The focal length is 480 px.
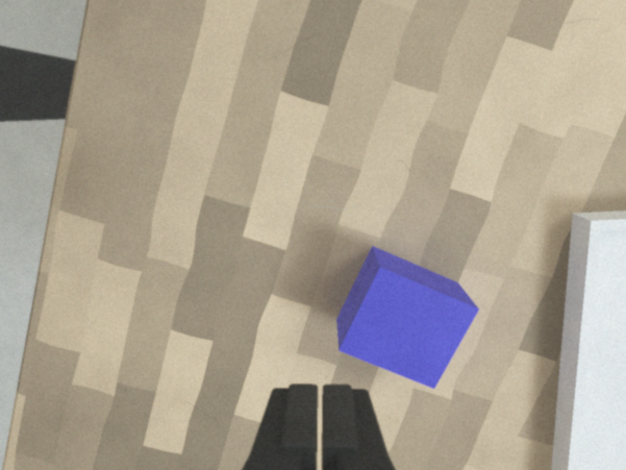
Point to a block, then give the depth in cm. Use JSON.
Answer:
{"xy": [404, 318], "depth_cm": 19.9}

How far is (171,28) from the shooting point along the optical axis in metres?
0.201

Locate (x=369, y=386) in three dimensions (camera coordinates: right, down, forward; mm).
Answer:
(29, 76, 242)

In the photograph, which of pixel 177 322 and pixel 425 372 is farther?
pixel 177 322

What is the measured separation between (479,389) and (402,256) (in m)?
0.082

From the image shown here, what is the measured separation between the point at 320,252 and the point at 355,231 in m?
0.019

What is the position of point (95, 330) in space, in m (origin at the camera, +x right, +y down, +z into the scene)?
(-0.107, 0.047, 0.237)

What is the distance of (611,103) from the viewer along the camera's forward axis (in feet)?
0.674

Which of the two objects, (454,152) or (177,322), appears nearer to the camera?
(454,152)

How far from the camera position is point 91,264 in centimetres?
22.8

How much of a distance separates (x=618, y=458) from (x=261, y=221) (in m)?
0.222

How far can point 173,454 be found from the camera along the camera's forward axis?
0.835 ft

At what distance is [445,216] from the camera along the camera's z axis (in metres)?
0.219

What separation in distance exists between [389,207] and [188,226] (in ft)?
0.306

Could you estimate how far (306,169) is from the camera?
0.705 feet

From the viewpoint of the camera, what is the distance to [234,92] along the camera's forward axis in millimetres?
207

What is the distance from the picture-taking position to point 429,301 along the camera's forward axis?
0.645ft
